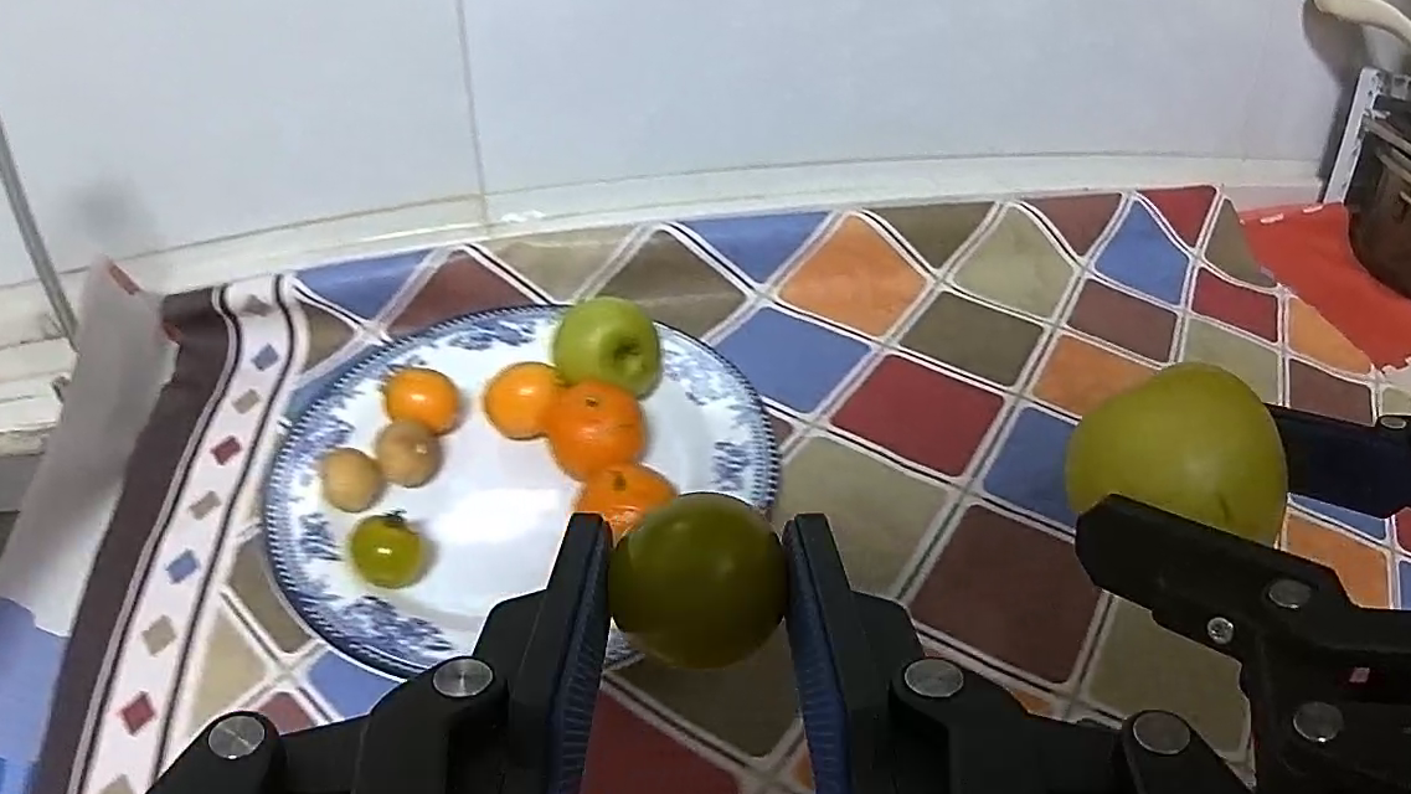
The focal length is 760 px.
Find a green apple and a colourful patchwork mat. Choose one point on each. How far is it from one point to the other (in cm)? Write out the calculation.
Green apple: pixel (608, 341), depth ≈ 32.5 cm
Colourful patchwork mat: pixel (952, 392), depth ≈ 36.1 cm
Difference in the image plane ≈ 16.6 cm
Depth difference = 36.1 - 32.5 = 3.6 cm
Total distance = sqrt(difference in the image plane^2 + depth difference^2) = sqrt(16.6^2 + 3.6^2) = 17.0 cm
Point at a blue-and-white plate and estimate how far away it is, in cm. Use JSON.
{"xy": [457, 592], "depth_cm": 26.2}
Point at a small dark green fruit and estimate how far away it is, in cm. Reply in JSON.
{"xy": [700, 579], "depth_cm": 10.2}
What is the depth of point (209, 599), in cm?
25.1
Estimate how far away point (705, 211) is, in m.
0.422
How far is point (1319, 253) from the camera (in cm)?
48.2
